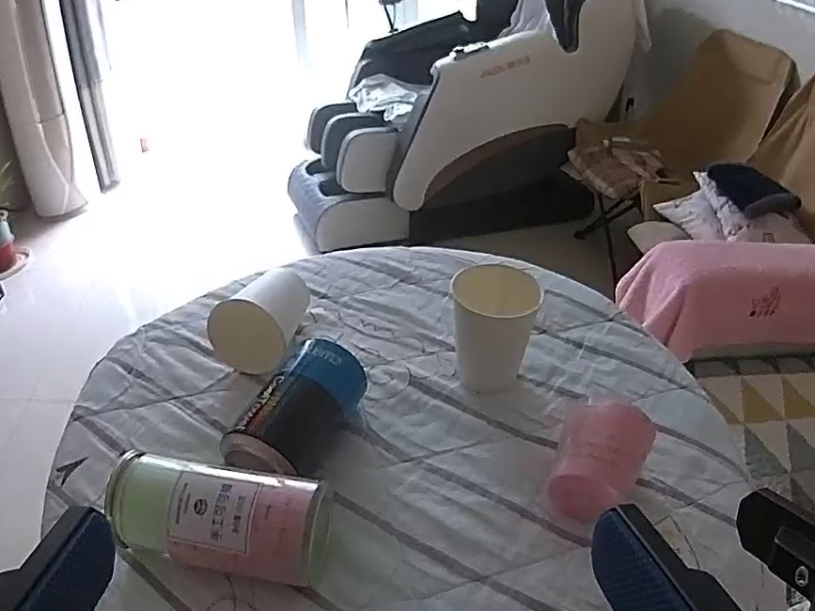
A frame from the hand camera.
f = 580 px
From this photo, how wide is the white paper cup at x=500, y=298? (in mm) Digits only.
59
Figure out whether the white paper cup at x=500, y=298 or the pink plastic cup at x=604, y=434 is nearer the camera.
pink plastic cup
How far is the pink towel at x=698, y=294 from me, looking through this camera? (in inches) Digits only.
33.9
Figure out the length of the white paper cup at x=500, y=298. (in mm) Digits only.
103
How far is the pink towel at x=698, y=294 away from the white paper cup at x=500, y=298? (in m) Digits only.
0.623
